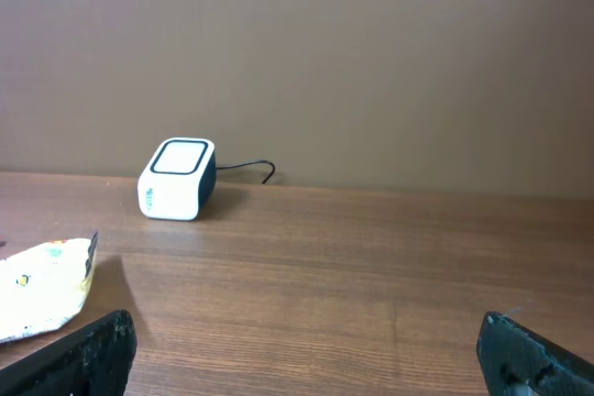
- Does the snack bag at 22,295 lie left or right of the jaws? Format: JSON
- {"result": "left"}
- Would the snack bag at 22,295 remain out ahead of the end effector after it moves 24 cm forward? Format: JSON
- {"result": false}
